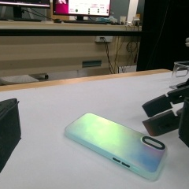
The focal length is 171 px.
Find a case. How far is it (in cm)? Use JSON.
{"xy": [114, 142], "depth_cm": 25.4}
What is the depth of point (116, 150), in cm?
23.7
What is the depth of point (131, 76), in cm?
57.3
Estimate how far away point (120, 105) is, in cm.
38.0
